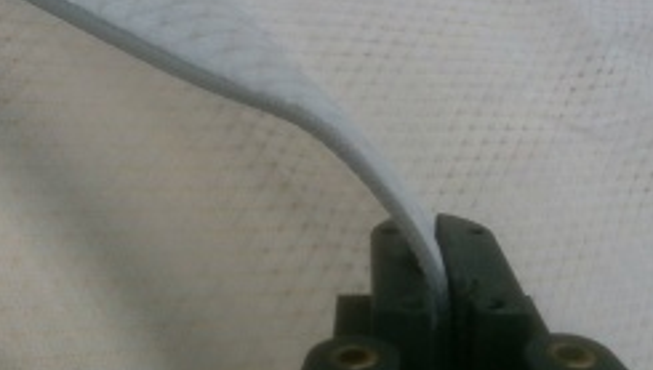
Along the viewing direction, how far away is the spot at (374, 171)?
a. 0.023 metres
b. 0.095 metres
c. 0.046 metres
b

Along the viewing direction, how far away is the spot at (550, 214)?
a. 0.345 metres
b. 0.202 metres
b

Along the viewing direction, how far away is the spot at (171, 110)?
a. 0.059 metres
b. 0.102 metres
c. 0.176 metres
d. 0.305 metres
c

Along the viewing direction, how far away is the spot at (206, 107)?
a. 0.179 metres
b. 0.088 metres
a

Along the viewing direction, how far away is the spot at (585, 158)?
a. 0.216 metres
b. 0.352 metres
a

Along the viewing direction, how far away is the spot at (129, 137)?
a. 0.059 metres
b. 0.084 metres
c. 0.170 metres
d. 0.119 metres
c

